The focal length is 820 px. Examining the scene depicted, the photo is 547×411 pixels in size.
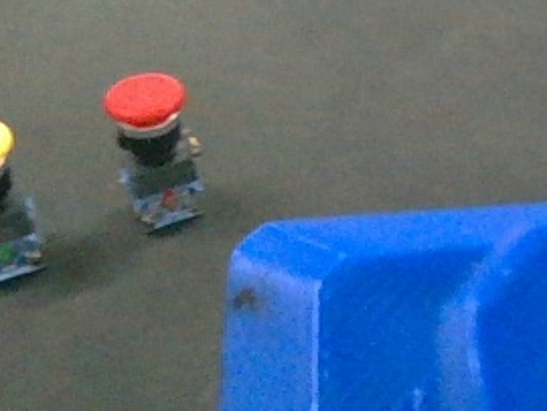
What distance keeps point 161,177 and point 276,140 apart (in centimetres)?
9.9

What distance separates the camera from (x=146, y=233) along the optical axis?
452 millimetres

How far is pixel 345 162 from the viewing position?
19.16 inches

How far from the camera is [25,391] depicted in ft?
1.261

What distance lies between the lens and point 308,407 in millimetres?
66

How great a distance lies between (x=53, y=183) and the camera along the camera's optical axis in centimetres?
49.2

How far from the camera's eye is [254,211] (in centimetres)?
45.7

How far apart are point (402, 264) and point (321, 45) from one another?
0.544 meters

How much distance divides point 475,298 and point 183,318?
35.7 cm

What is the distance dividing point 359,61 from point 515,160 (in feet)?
0.500

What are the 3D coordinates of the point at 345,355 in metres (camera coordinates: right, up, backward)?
(0.006, -0.012, -0.068)

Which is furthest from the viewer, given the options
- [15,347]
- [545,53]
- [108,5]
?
[108,5]

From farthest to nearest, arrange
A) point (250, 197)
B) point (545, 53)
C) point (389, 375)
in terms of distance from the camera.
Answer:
point (545, 53) → point (250, 197) → point (389, 375)

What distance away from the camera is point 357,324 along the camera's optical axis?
7.0 centimetres

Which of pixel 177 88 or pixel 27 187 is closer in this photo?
pixel 177 88

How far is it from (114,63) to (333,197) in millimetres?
220

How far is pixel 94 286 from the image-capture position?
1.401ft

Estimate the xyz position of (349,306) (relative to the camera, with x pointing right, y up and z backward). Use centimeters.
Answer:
(0.7, -0.8, -7.0)

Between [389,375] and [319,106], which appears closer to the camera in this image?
[389,375]

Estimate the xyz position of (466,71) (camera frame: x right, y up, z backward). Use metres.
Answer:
(0.134, 0.093, -0.557)

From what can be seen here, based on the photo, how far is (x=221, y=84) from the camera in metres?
0.568

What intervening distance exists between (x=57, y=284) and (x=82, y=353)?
0.048 meters

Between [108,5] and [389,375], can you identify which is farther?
[108,5]
